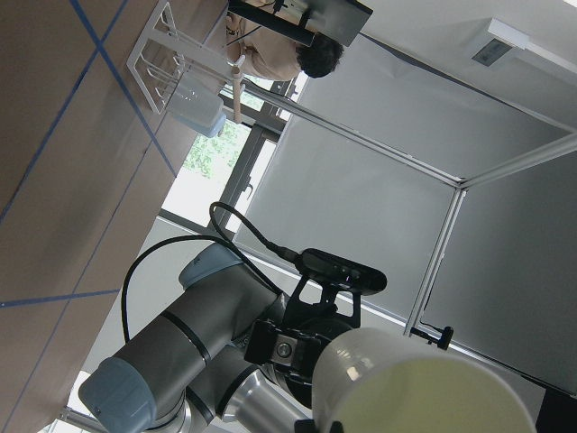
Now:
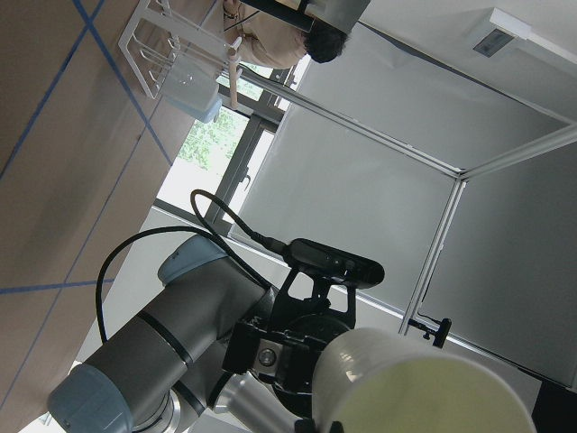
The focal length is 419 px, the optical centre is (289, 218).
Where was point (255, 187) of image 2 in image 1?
[258, 195]
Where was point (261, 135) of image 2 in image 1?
[264, 145]
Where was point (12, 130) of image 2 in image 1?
[27, 149]
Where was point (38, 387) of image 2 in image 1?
[45, 396]
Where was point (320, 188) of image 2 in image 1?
[322, 196]
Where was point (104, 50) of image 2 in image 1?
[113, 70]
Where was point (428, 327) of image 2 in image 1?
[430, 335]
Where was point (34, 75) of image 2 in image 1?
[48, 96]
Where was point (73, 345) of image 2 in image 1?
[80, 355]
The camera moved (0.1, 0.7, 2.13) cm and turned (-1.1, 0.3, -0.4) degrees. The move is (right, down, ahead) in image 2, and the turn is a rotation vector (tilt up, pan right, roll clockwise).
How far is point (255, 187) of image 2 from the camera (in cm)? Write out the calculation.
In image 1: (258, 195)
Lens distortion: small
Corrected for the turn = (258, 195) rotated by (1.1, -0.3, 0.4) degrees = (256, 187)
Parallax in x = 256 - 255 = 1 px, too small to triangulate
Depth ~ 275.8 cm
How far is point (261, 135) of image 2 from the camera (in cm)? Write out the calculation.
In image 1: (264, 145)
Lens distortion: small
Corrected for the turn = (264, 145) rotated by (1.1, -0.3, 0.4) degrees = (262, 136)
Parallax in x = 262 - 261 = 1 px, too small to triangulate
Depth ~ 288.4 cm
